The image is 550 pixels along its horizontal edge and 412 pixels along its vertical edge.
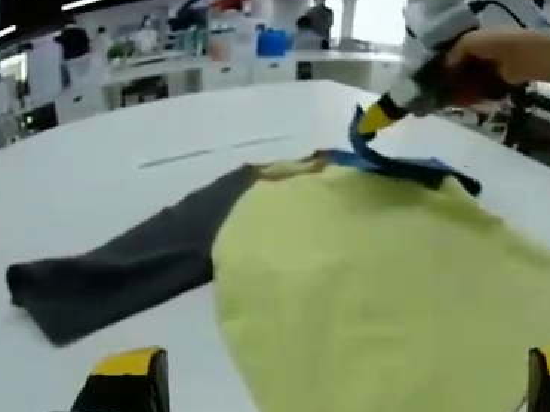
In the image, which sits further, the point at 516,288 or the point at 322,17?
the point at 322,17

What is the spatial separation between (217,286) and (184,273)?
0.04m

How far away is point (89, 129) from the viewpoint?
2.563ft

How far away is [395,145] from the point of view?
554 mm

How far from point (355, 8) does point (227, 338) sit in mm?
6044

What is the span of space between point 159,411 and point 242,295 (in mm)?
186

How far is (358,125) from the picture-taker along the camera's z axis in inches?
13.89

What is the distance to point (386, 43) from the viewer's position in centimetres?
440.5

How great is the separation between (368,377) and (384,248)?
147mm

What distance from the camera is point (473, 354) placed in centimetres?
18.2

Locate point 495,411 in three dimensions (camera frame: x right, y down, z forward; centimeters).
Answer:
(14.0, 14.0, 13.8)

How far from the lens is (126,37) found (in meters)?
4.93

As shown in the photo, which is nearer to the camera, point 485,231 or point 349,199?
point 485,231

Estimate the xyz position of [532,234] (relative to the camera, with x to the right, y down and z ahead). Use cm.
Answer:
(31.9, 3.3, 29.6)

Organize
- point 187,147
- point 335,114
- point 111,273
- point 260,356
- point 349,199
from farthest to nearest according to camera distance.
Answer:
point 335,114
point 187,147
point 349,199
point 111,273
point 260,356

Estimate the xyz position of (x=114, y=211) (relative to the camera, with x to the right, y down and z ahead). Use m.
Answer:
(-0.222, 0.004, 0.392)

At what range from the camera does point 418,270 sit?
0.886 feet

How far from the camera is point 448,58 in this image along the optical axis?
0.26m

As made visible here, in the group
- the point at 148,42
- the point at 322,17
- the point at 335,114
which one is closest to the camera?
the point at 335,114

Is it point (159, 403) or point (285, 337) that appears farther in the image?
point (285, 337)

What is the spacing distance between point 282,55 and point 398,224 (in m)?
2.47

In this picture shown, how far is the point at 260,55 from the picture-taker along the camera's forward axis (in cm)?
241.9

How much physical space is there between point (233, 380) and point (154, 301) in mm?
108
